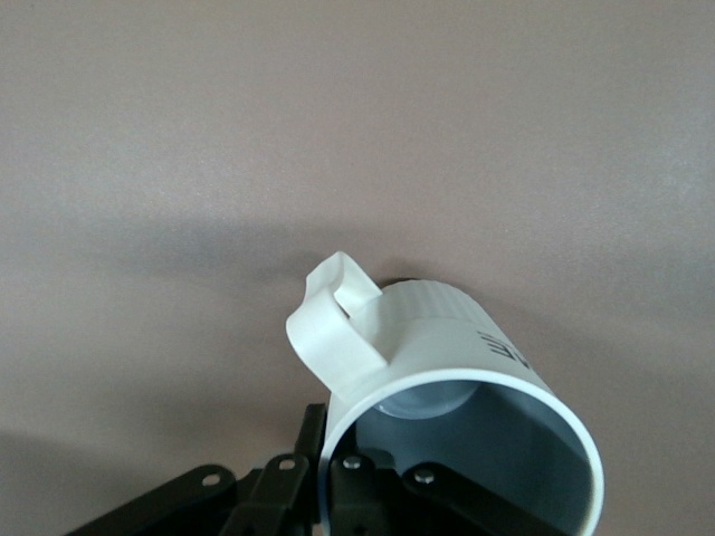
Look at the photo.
Q: Which lies at the greater depth: the surface at (95, 36) or the surface at (496, 509)? Answer in a sentence.
A: Looking at the surface at (95, 36) and the surface at (496, 509), the one further back is the surface at (95, 36).
Q: Which lies at the greater depth: the surface at (549, 131) or the surface at (215, 442)? Answer in a sentence.
A: Looking at the surface at (549, 131) and the surface at (215, 442), the one further back is the surface at (215, 442).
Q: Which lies at the greater depth: the surface at (211, 239) or the surface at (346, 481)? Answer in a sentence.
A: Looking at the surface at (211, 239) and the surface at (346, 481), the one further back is the surface at (211, 239).
Q: How far into the scene is the surface at (658, 500), counting from the camera, in millimetres? No need to be exact. Answer in a sentence.
A: Relative to the camera, the surface at (658, 500) sits at a depth of 201 mm.
Q: what's the real distance the surface at (549, 131) to the surface at (658, 500)
In millimetres, please. No need to be exact. Answer in a sentence.
A: The surface at (549, 131) and the surface at (658, 500) sit about 179 mm from each other.
